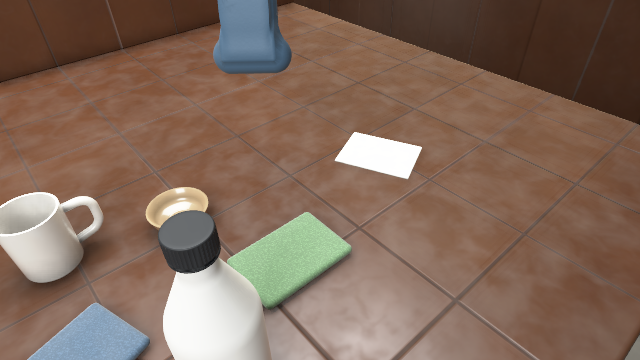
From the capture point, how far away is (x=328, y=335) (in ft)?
1.43

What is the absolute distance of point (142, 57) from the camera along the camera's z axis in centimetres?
100.3

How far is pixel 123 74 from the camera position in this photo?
932 millimetres

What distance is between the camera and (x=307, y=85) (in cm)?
87.4

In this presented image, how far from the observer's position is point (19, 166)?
673mm

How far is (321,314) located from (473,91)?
59.1 centimetres

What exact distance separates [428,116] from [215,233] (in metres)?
0.60

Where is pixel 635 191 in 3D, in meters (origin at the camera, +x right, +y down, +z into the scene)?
(0.453, 0.016, 0.599)

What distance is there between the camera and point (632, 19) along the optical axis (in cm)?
117.2

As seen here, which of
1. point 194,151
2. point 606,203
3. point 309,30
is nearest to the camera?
point 606,203

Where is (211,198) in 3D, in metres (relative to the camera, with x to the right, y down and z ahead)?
(-0.157, 0.027, 0.604)

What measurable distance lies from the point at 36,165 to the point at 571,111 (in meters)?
0.93

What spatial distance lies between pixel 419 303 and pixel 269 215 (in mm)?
229

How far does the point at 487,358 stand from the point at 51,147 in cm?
73.0

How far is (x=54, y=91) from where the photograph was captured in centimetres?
87.4

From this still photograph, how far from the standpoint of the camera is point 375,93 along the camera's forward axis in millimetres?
842

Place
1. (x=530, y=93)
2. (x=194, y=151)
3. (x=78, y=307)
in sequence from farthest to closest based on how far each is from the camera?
1. (x=530, y=93)
2. (x=194, y=151)
3. (x=78, y=307)

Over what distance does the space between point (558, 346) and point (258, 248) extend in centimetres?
33.9

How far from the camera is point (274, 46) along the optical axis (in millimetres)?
163

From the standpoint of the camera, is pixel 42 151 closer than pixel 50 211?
No

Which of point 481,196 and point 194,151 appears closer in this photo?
point 481,196

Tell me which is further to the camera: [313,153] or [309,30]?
[309,30]

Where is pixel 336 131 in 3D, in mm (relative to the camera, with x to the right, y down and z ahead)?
(29, -85, 736)
